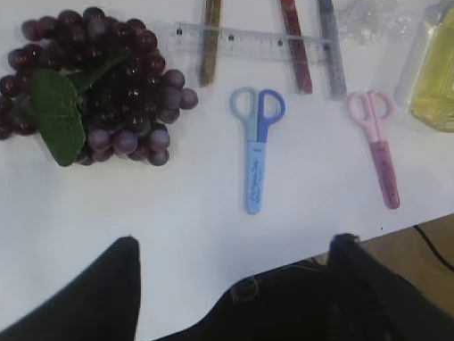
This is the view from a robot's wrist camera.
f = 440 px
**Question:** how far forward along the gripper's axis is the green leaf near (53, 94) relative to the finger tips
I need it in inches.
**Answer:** 8.4 inches

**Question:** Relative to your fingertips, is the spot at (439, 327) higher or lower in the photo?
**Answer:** lower

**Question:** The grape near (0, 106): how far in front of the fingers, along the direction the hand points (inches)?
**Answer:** 9.5 inches

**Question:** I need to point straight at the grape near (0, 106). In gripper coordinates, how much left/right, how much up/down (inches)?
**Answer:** 7.2 inches left, 0.8 inches down

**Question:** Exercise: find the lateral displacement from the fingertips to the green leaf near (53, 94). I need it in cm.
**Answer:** 13.0 centimeters left

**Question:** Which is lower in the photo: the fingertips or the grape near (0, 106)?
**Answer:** the fingertips

